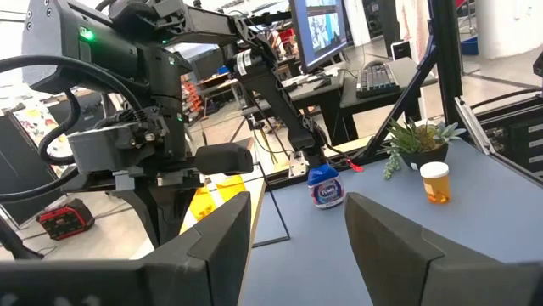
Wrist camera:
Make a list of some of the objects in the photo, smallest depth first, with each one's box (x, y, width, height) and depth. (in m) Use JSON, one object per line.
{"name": "potted succulent plant", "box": [384, 119, 82, 60], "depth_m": 0.570}
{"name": "computer monitor", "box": [290, 0, 58, 73], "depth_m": 0.904}
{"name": "black keyboard", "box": [356, 64, 44, 35], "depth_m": 1.119}
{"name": "blue bin", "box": [461, 37, 18, 18], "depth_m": 3.825}

